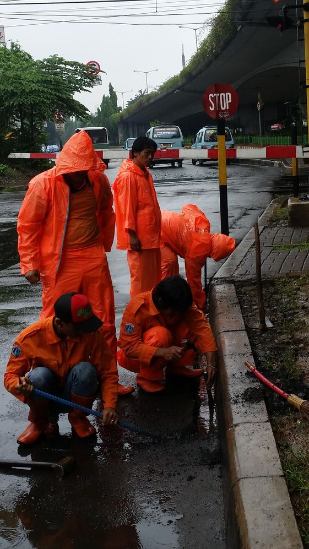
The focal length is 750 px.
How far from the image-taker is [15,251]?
12109mm

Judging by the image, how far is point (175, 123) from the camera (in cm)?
7217

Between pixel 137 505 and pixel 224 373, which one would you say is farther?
pixel 224 373

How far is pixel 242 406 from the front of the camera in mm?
4149

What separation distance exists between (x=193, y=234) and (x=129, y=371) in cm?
120

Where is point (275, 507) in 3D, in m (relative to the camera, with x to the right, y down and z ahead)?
(0.47, 0.91, 3.00)

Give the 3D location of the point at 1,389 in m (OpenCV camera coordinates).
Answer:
(-1.11, 0.83, 5.51)

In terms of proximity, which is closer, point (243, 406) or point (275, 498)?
point (275, 498)

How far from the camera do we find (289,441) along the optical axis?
3699mm

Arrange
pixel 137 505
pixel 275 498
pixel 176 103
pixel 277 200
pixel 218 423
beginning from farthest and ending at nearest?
pixel 176 103 → pixel 277 200 → pixel 218 423 → pixel 137 505 → pixel 275 498

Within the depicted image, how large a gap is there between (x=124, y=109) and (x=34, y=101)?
49773 millimetres

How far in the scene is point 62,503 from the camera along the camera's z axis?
3743 millimetres

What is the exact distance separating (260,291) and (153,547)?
105 inches

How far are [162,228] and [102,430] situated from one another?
81.8 inches

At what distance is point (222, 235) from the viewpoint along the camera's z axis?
5832 millimetres

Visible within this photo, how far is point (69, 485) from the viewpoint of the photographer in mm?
3922

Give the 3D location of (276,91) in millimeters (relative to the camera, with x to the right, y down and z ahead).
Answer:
(8256, -12341, 49781)

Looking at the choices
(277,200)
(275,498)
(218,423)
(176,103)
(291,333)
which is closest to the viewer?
(275,498)

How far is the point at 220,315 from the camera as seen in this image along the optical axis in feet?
20.2

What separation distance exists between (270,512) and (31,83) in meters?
29.0

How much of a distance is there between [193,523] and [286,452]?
1.77ft

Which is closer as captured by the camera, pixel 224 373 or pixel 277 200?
pixel 224 373

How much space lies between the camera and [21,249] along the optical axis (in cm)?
499
